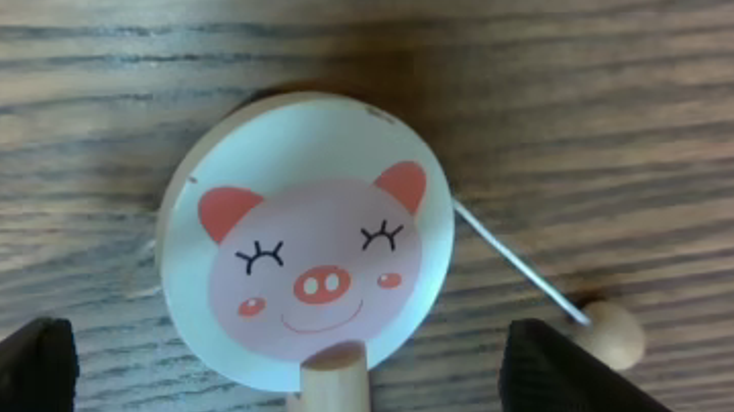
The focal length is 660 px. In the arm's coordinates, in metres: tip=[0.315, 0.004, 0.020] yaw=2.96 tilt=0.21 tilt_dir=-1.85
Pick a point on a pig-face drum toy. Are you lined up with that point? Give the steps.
Pig-face drum toy: at (361, 253)
Spot straight below the gripper: (275, 317)
Error right in the image ≈ 0.014 m
Error up in the image ≈ 0.010 m
Image right, in the arm's axes = (cos(yaw), sin(yaw)) = (cos(2.96), sin(2.96)) = (-0.984, 0.181)
Image up, in the arm's axes = (-sin(yaw), cos(yaw)) = (-0.181, -0.984)
Move = error right × image right + error up × image up = 0.014 × (-0.984, 0.181) + 0.010 × (-0.181, -0.984) = (-0.016, -0.007) m
Target = tip + move = (0.315, 0.004) + (-0.016, -0.007) = (0.299, -0.003) m
Length of the move = √((-0.016)² + (-0.007)²) = 0.017 m
Lined up (within 0.02 m)? 0.017 < 0.02, so yes
